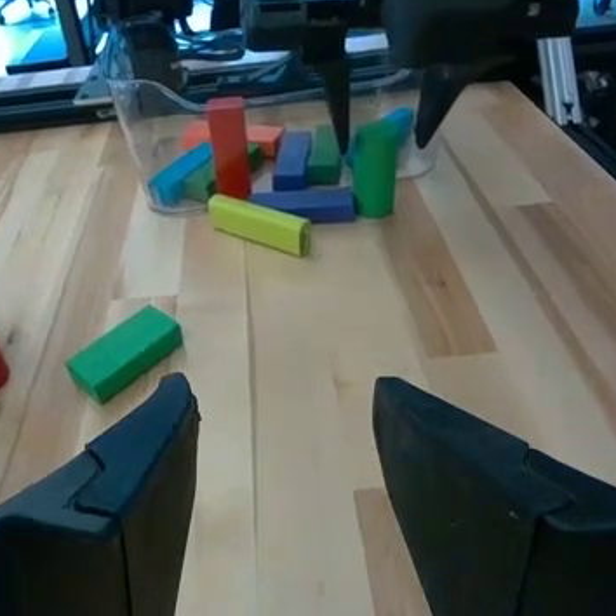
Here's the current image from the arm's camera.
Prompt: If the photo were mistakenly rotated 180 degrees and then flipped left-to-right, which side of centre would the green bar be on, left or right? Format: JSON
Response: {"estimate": "left"}

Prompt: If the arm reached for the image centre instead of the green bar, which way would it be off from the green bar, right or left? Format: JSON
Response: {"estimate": "right"}

